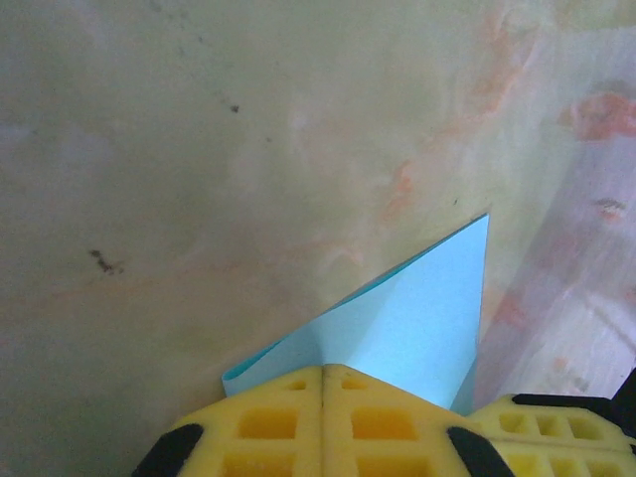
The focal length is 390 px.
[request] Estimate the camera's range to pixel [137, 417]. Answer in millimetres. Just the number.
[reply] 66
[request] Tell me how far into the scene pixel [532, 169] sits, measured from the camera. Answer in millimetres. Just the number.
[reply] 143
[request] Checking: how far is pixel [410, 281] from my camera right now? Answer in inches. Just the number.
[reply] 4.3
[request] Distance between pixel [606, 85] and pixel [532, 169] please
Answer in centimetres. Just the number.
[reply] 7.0
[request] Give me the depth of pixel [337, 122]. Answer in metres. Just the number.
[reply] 0.077
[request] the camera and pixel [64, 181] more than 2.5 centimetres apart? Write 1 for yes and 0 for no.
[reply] 1
